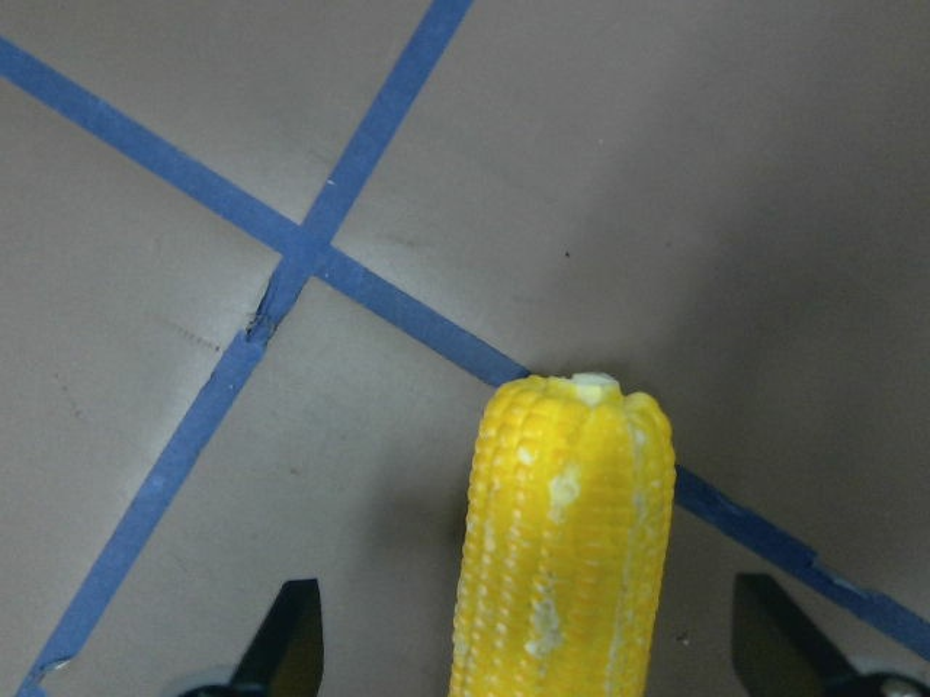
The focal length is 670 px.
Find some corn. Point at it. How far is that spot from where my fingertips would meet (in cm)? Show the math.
Where the fingertips would meet: at (521, 592), depth ≈ 16.0 cm
Corn: at (573, 468), depth ≈ 15.4 cm
Ahead = object depth - fingertip depth = 15.4 - 16.0 = -0.6 cm
Right of the fingertips ≈ 1.1 cm
Down from the fingertips ≈ -3.1 cm
Distance = √(ahead² + right² + down²) = √((-0.6)² + 1.1² + (-3.1)²) = 3.3 cm
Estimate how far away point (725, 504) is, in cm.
19.8
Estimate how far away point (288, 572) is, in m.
0.203
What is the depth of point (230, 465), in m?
0.201
